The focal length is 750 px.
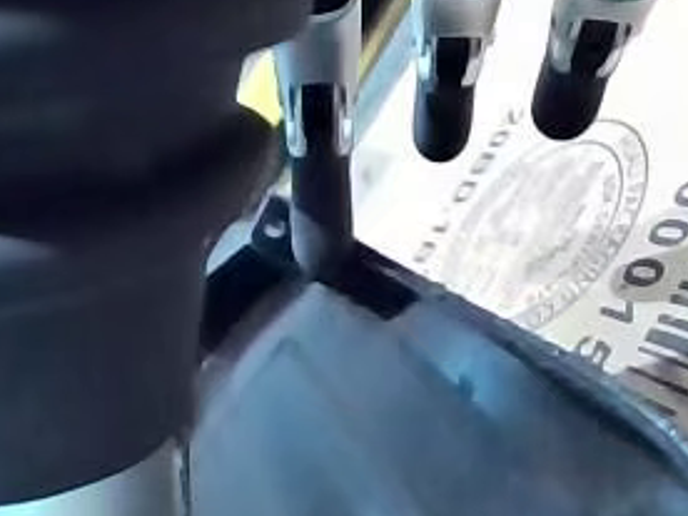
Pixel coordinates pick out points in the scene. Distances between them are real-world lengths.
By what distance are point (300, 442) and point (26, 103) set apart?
0.118 metres

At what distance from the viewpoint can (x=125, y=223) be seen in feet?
0.180

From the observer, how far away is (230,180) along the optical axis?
0.061 meters

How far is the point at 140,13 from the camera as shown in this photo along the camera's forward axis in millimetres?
50

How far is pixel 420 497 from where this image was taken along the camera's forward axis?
0.423 ft

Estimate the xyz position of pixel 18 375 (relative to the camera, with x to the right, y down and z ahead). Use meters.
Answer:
(-0.024, 0.009, 0.056)

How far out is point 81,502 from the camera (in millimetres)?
62

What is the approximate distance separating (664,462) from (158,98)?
73 mm

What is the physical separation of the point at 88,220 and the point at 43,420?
0.017 m

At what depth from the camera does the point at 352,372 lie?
0.149 metres

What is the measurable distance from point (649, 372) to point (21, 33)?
4.93 inches

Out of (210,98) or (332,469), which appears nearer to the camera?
(210,98)

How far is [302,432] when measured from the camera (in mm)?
156

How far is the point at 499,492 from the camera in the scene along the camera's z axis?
0.384ft

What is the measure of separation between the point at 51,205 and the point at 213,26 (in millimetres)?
17

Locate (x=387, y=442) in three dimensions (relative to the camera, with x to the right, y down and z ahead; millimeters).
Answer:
(8, 34, 138)

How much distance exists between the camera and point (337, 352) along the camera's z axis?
0.154 meters

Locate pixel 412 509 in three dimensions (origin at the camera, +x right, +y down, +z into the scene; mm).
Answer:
(12, 44, 130)

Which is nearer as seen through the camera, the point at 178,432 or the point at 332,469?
the point at 178,432
